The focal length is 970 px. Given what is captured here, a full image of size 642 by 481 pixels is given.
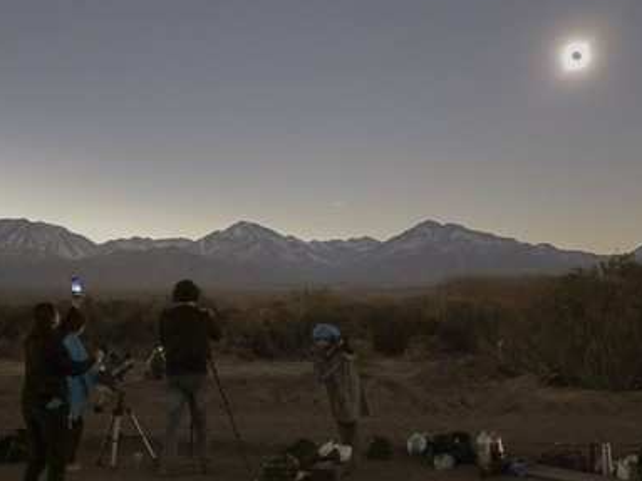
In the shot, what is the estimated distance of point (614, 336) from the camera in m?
19.9

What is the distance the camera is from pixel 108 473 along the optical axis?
12.1m

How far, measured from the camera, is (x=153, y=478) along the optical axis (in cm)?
1167

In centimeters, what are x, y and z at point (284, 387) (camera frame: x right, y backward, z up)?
(-75, -1991, -303)

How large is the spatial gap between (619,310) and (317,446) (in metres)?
10.5

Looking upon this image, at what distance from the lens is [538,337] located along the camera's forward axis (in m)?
21.5

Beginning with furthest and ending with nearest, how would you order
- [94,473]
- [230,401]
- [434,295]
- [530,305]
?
1. [434,295]
2. [530,305]
3. [230,401]
4. [94,473]

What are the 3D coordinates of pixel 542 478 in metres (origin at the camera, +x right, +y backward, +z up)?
(2.63, -11.51, -2.84)

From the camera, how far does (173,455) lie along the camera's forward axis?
11.8 metres

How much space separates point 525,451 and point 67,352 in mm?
6957

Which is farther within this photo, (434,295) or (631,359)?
(434,295)

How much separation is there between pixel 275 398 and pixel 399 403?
2.55 meters

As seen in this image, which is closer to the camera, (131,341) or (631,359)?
(631,359)

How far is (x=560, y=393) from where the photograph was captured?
18.8 m

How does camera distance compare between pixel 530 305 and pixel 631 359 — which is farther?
pixel 530 305

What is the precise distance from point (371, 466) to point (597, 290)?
11.4m

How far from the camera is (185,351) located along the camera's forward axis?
11283mm

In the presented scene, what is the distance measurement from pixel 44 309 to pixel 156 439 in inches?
232

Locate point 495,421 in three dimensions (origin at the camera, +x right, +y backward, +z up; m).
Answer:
(2.89, -16.02, -3.00)

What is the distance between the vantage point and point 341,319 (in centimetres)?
3016

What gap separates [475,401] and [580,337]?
139 inches

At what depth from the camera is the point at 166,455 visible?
11777 mm

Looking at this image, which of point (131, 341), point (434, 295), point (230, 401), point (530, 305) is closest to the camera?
point (230, 401)
